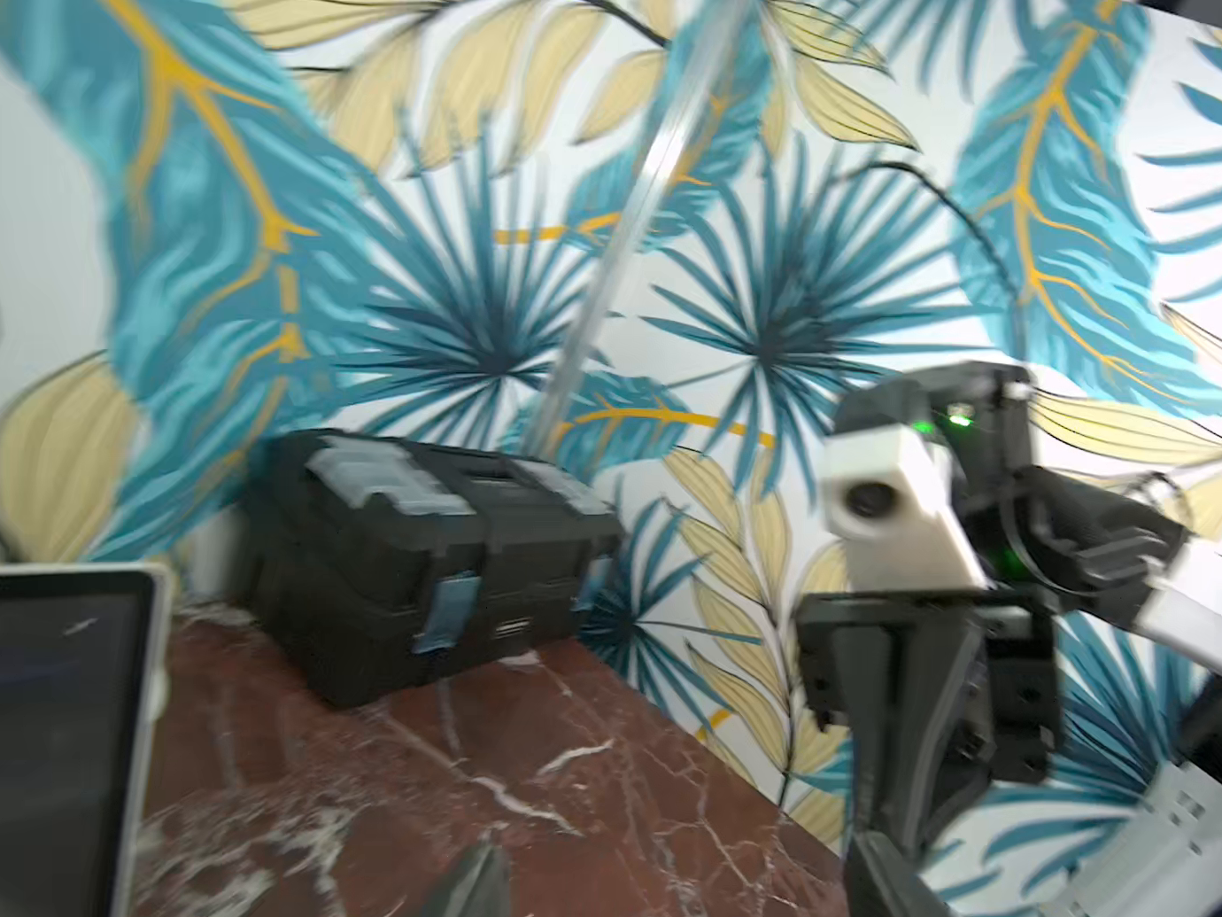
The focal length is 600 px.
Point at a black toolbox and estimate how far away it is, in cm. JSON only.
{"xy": [430, 557], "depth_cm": 51.0}
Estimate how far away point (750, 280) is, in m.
0.820
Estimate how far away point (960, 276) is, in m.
0.724
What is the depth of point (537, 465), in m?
0.838
